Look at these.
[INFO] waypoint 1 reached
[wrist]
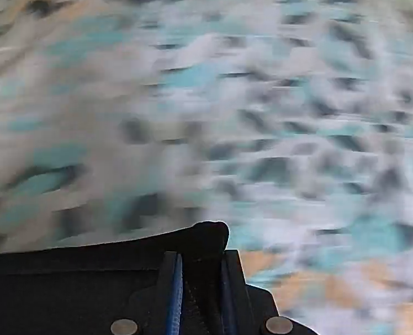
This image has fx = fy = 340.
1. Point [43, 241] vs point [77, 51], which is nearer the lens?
Point [43, 241] is in front.
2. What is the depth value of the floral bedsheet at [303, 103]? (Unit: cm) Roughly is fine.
About 27 centimeters.
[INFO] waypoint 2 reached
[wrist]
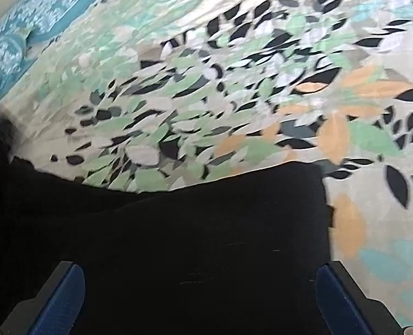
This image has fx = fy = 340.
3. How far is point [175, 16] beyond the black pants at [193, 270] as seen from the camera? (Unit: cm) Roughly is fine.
I'd say 38 centimeters.
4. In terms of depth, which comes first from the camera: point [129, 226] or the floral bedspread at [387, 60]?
Closer: point [129, 226]
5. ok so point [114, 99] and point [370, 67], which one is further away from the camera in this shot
That's point [114, 99].
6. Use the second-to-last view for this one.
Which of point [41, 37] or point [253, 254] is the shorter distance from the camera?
That's point [253, 254].
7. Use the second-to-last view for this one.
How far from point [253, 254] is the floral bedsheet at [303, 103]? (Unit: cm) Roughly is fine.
~13 centimeters
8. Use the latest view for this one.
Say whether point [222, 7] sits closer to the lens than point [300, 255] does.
no
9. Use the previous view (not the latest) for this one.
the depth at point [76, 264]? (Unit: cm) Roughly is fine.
Depth: 17 centimeters.
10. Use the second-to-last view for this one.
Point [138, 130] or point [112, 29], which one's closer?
Point [138, 130], it seems.
